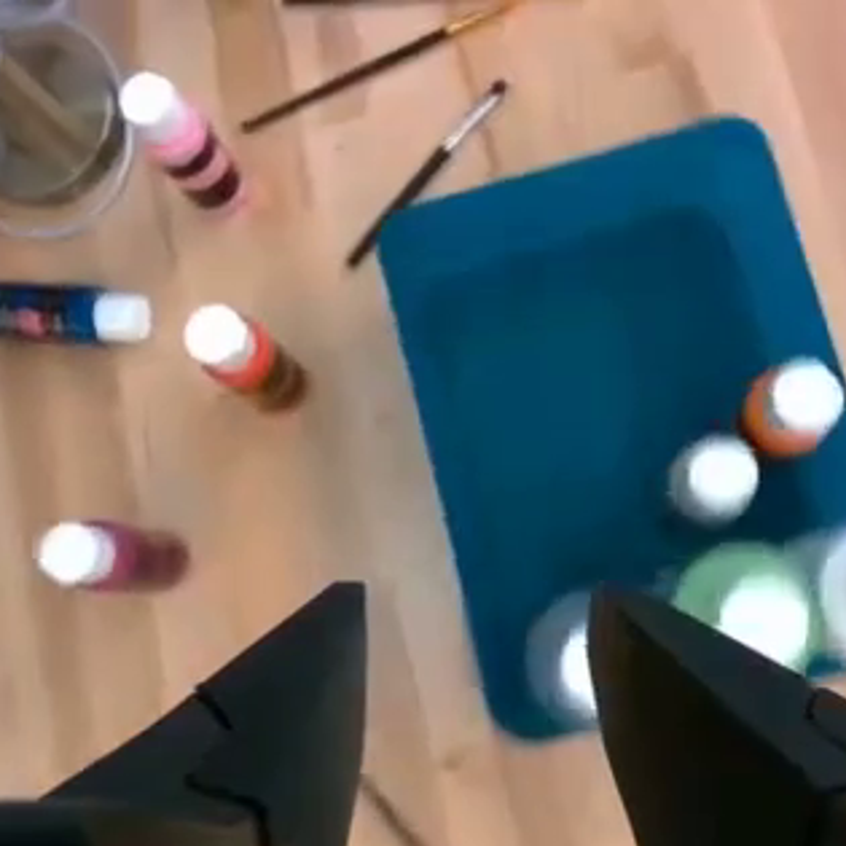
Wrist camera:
Any idea how wide the white cap near (x=809, y=401) is, in cm? Return JSON.
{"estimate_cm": 2.7}
The white cap near (x=809, y=401) is how far from the camera, in cm? Return JSON.
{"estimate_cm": 34.0}
